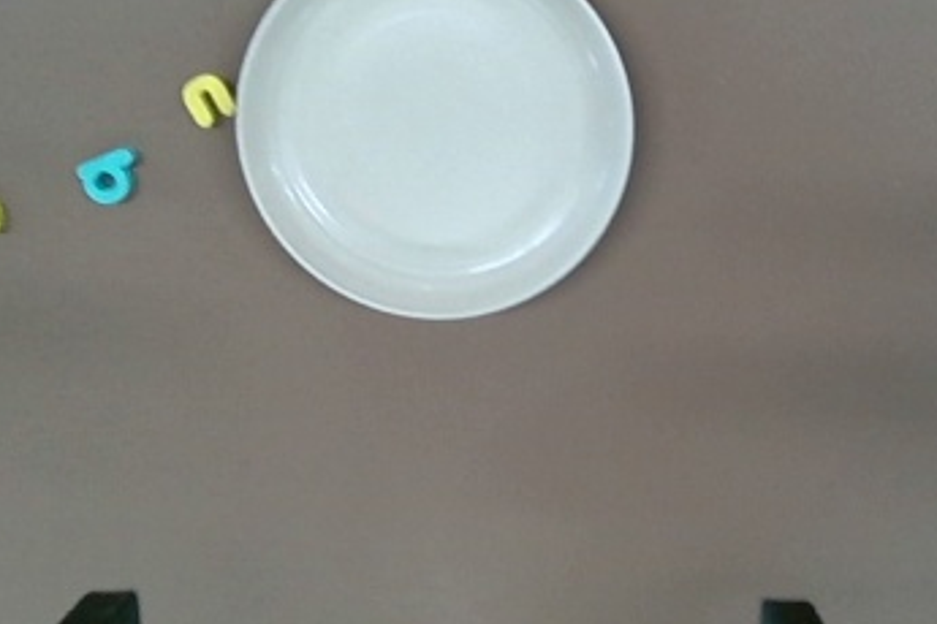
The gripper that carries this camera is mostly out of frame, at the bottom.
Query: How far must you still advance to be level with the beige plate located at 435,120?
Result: 39.5 centimetres.
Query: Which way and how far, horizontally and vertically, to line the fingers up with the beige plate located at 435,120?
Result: Left by 3.4 centimetres, up by 7.7 centimetres.
